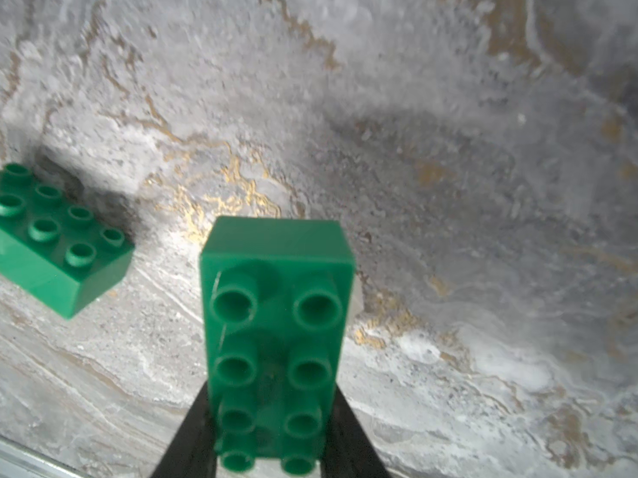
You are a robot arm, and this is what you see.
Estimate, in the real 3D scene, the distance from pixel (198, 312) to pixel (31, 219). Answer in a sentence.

It comes to 7.5 cm.

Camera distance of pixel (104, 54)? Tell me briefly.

9.3 cm from the camera.

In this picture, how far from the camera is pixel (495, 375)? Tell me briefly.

Estimated at 13.0 cm.

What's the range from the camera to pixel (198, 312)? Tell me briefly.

Around 12.8 cm.

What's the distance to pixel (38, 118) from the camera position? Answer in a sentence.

The camera is 10.0 cm from pixel (38, 118).

